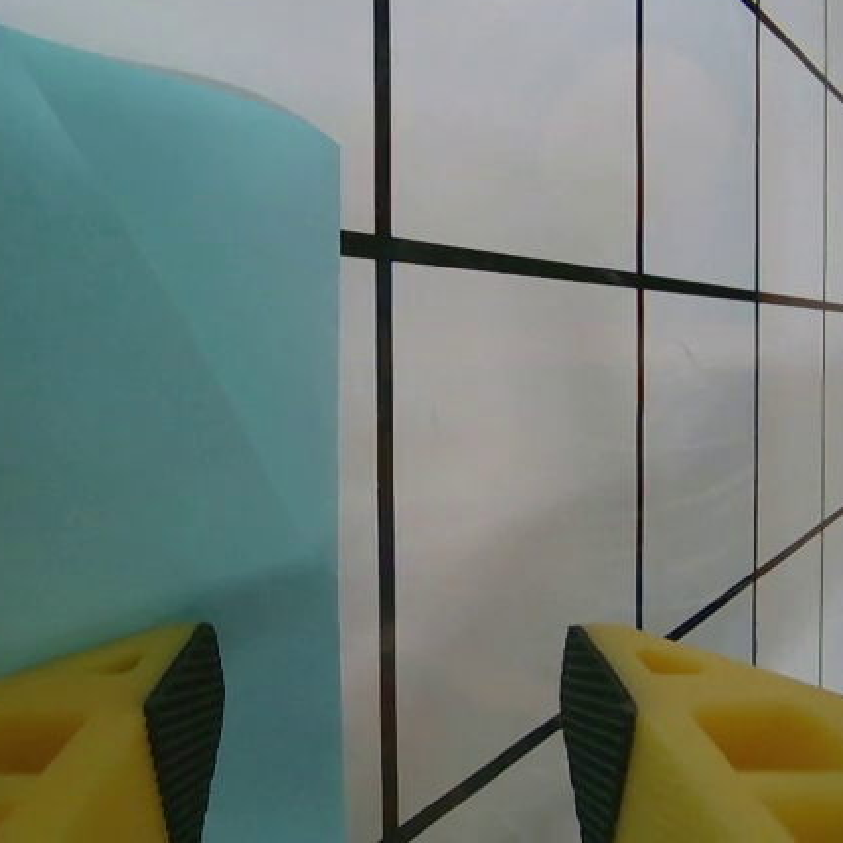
How far is the turquoise sheet at pixel (48, 265) beyond where the jaws currently end, along the gripper axis? In cm, please. Round it.
Around 1 centimetre forward.
Which way should I jog the tool to line it up with the turquoise sheet at pixel (48, 265), left or right?
Left, as far as I can tell.
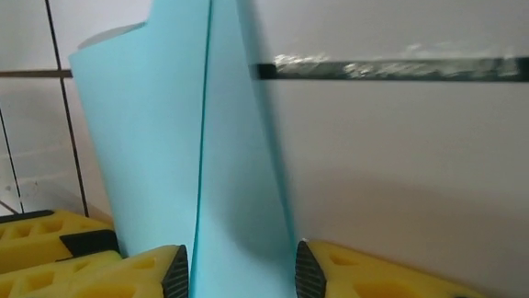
How far is the paper at pixel (138, 78) beyond where the jaws currently end, along the gripper axis? In cm, please. Round it.
Around 5 centimetres forward.
Which way should I jog the tool to line it up with the paper at pixel (138, 78), left or right?
Left, as far as I can tell.
